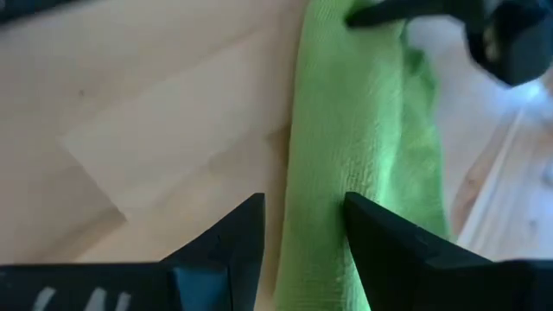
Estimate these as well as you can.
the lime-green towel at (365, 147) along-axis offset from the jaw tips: 2.8 centimeters.
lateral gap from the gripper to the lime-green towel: Right: 2.9 centimeters.
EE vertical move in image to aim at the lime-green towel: Up.
